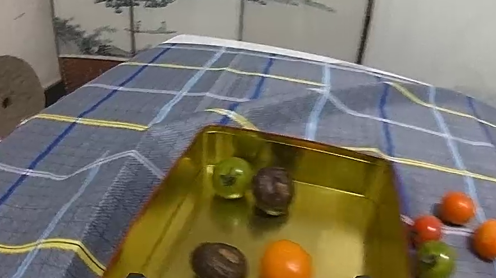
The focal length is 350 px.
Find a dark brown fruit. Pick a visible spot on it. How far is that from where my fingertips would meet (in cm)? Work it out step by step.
Where the fingertips would meet: pixel (246, 277), depth ≈ 13.1 cm
Dark brown fruit: pixel (219, 266), depth ≈ 21.6 cm
Forward = object depth - fingertip depth = 21.6 - 13.1 = 8.5 cm
Right of the fingertips ≈ -1.7 cm
Down from the fingertips ≈ 1.5 cm
Total distance = sqrt(forward^2 + right^2 + down^2) = sqrt(8.5^2 + (-1.7)^2 + 1.5^2) = 8.8 cm
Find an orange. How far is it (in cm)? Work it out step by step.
Position in the image: (286, 267)
Edges: (260, 268), (312, 268)
Apparent size = 312 - 260 = 52 px
Physical size ≈ 3.5 cm
Depth = focal length * physical size / apparent size = 350 * 3.5 / 52 = 23.6 cm
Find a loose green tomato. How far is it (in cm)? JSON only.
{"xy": [436, 263], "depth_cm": 22.7}
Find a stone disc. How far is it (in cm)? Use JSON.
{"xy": [3, 95], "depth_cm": 122.8}
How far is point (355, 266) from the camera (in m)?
0.259
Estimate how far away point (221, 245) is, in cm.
23.4
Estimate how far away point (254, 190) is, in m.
0.284
